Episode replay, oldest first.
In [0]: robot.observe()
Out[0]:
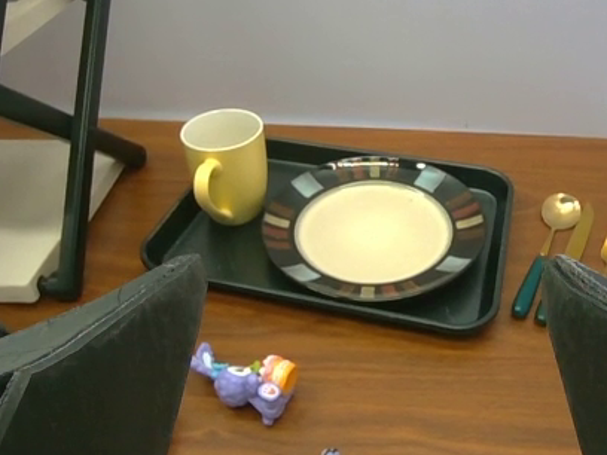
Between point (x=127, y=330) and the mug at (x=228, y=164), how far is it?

Approx. 464 mm.

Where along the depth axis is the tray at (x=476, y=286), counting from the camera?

Approx. 531 mm.

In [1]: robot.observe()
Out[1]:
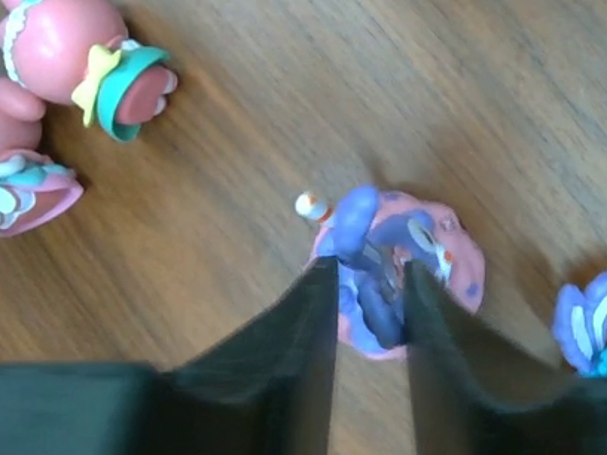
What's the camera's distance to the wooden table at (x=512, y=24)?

Approx. 192 mm.

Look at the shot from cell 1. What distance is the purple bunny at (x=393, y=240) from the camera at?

Approx. 157 mm.

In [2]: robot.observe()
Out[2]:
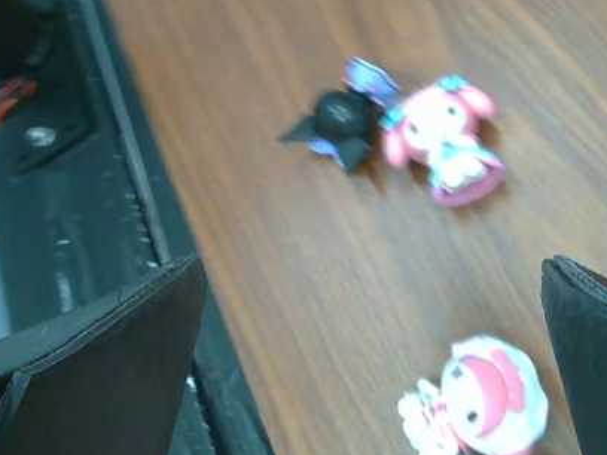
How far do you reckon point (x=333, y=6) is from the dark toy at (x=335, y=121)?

Approx. 98 mm.

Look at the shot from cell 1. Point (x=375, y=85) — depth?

Approx. 211 mm.

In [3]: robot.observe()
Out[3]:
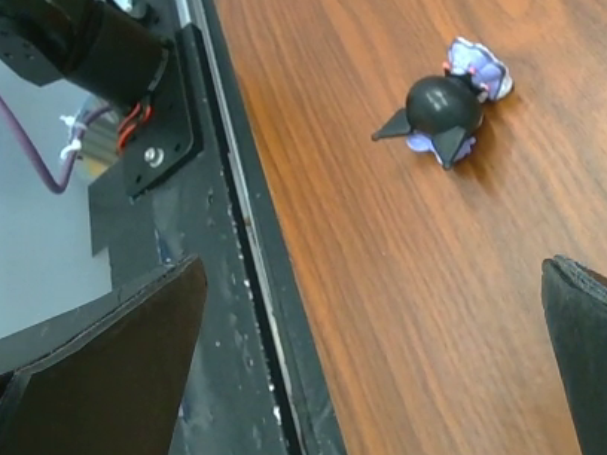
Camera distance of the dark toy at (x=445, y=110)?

Approx. 253 mm.

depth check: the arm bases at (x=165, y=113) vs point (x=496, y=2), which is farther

The arm bases at (x=165, y=113).

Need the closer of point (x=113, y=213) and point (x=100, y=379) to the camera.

Point (x=100, y=379).

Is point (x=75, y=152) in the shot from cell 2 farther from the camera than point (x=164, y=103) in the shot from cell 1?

Yes.

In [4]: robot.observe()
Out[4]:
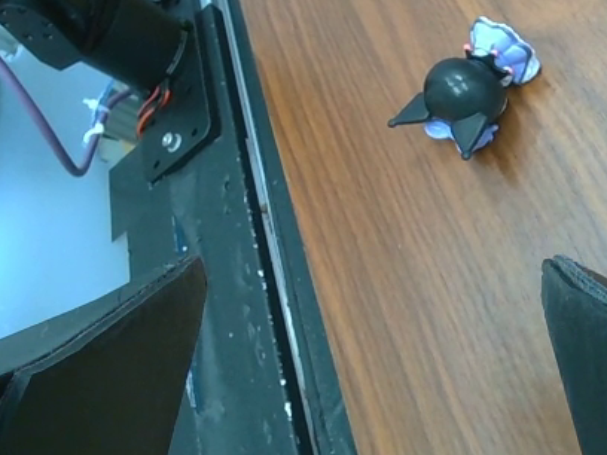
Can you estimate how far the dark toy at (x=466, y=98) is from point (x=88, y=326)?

Approx. 182 mm.

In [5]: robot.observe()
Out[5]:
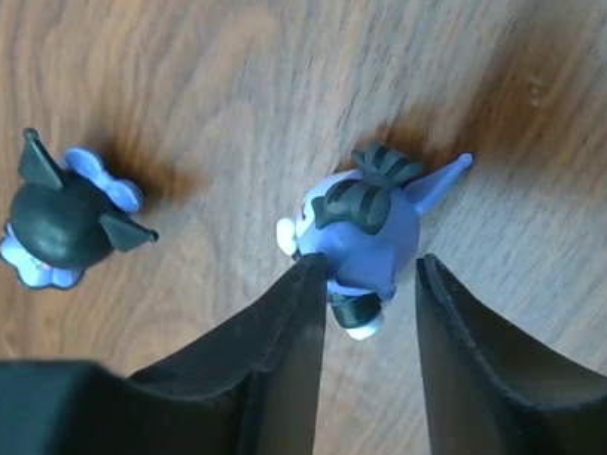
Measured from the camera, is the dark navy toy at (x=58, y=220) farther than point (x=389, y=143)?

Yes.

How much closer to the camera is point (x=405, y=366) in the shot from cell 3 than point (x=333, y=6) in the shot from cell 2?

97 mm.

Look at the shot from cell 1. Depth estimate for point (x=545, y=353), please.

Approx. 207 mm.

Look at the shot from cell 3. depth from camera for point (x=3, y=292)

Approx. 506 mm.

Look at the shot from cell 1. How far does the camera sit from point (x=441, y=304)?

Approx. 106 mm.

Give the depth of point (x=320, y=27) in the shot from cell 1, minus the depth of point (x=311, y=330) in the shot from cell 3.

-88 mm.

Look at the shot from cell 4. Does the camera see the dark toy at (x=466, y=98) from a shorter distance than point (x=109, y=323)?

No.

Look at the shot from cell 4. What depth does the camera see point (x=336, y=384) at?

Approx. 276 mm.

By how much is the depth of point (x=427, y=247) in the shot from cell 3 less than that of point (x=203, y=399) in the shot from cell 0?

204 mm.

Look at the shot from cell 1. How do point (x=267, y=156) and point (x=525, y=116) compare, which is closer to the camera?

Point (x=525, y=116).

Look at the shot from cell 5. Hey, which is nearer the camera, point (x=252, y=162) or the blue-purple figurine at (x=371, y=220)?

The blue-purple figurine at (x=371, y=220).

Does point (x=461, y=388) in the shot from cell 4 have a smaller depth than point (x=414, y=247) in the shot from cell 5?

No.

